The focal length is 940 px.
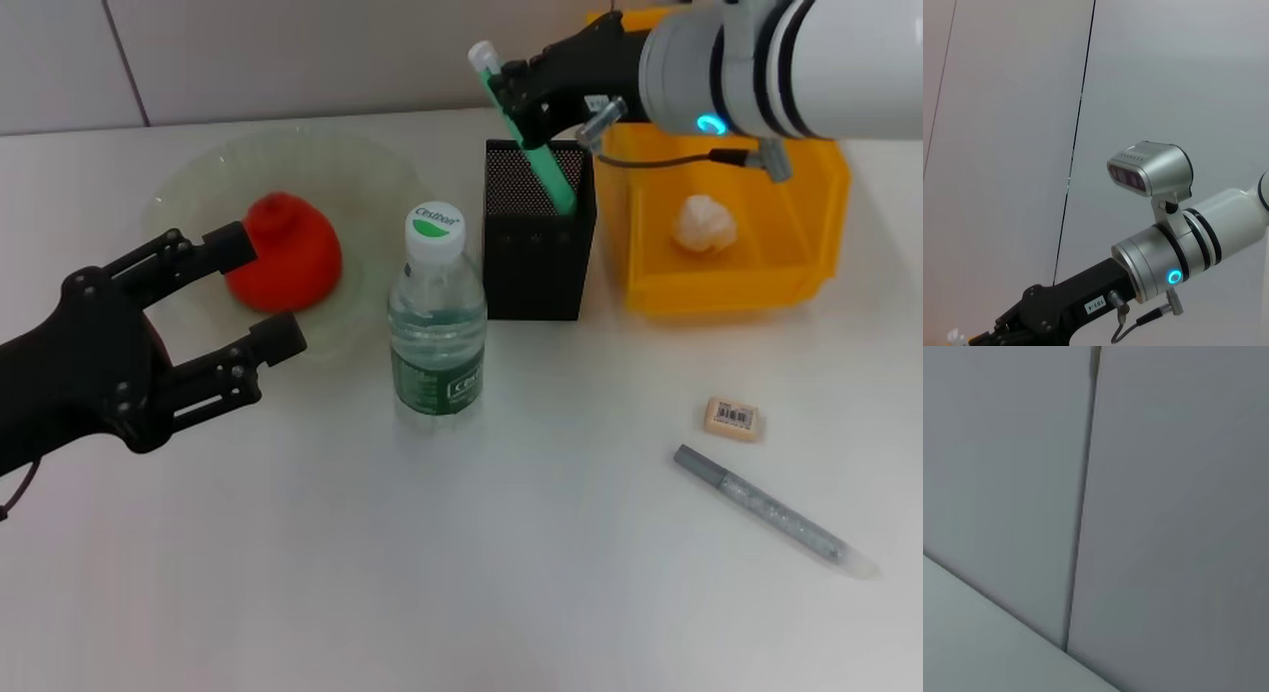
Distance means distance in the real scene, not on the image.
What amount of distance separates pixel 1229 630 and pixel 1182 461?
8.4 cm

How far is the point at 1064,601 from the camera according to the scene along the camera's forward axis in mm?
521

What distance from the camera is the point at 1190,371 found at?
406 millimetres

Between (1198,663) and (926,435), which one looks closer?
(1198,663)

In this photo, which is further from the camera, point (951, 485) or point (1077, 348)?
point (951, 485)

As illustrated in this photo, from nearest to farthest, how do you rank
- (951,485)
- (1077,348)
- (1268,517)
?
(1268,517) < (1077,348) < (951,485)

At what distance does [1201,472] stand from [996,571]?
7.13 inches

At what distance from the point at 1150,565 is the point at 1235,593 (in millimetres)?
52

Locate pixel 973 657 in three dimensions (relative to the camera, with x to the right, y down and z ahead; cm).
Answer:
(-6.6, 7.5, 51.9)

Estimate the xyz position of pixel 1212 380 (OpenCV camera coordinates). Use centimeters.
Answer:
(4.9, -5.9, 39.8)

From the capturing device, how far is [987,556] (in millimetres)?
559

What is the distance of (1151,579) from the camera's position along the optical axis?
18.31 inches

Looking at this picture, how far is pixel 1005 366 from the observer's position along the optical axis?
491 millimetres

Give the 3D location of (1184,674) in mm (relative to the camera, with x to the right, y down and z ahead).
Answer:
(44, 79, 471)

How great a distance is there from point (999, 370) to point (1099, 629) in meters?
0.145

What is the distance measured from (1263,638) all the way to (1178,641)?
0.056 meters

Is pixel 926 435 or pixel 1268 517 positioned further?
pixel 926 435

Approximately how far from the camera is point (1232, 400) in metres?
0.394

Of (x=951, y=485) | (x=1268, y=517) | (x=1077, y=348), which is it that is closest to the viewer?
(x=1268, y=517)

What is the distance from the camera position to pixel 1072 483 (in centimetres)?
48.4

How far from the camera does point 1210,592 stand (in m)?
0.439

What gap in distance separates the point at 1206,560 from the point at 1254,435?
7.2 centimetres

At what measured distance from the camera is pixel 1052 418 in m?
0.479
